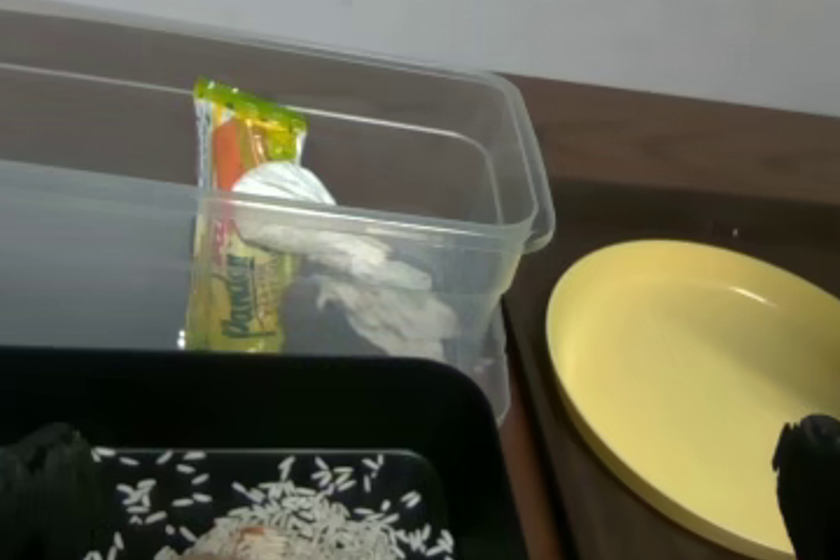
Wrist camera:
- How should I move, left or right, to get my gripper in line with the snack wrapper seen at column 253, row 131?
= left
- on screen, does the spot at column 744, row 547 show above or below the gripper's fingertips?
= below
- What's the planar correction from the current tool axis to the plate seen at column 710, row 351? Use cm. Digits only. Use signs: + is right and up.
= (13.6, -15.9)
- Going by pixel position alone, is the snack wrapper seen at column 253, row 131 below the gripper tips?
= no
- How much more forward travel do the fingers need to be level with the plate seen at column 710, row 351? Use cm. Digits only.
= 22.6
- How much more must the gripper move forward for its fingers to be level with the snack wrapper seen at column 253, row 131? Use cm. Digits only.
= 24.9
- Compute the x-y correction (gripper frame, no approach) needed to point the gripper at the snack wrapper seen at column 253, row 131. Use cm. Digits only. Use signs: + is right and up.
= (-8.1, -5.4)
